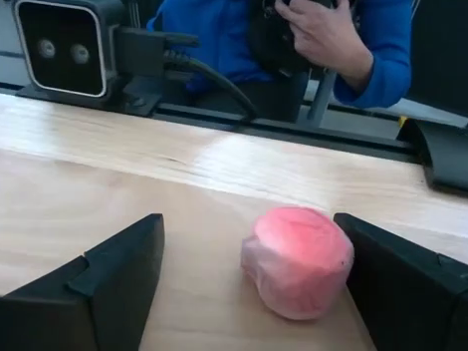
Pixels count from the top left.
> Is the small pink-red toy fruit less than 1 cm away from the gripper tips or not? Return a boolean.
false
